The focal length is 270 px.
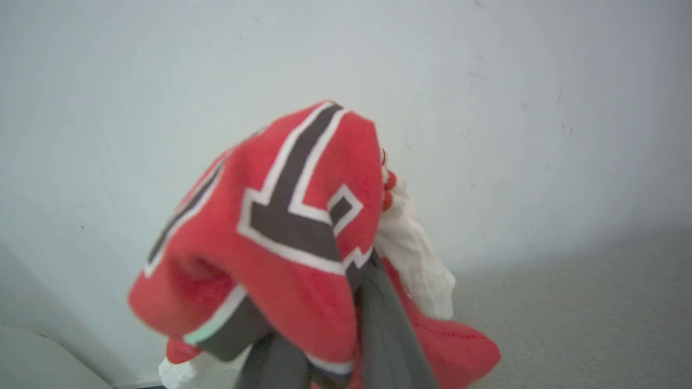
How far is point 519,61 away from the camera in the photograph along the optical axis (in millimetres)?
403

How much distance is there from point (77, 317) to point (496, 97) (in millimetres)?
1042

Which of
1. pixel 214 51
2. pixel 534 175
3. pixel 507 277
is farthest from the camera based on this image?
pixel 534 175

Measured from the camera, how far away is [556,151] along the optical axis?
47.8 centimetres

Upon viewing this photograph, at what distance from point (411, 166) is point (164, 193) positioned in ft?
1.490

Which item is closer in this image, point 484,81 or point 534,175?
point 484,81

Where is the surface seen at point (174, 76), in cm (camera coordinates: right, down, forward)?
(-26.0, -19.8, 39.2)

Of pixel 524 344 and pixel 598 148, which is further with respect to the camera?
pixel 598 148

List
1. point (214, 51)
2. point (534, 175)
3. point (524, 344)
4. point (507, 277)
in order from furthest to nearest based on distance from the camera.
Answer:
point (534, 175), point (507, 277), point (214, 51), point (524, 344)

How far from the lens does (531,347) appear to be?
333mm

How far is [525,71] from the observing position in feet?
1.345

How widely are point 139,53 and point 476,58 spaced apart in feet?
1.655

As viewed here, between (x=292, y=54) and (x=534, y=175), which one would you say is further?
(x=534, y=175)

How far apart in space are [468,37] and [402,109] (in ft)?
0.454

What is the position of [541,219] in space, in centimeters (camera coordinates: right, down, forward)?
(41.2, 2.5, 54.8)

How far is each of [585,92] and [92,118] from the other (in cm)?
82.1

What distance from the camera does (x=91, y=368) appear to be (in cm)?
73.2

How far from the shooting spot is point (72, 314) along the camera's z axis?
618 millimetres

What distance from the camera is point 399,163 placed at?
47.4 centimetres

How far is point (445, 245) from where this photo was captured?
56.6cm

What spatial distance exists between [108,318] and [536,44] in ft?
3.462

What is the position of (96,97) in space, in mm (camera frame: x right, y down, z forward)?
(-394, -174, 398)

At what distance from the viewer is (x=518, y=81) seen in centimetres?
41.7
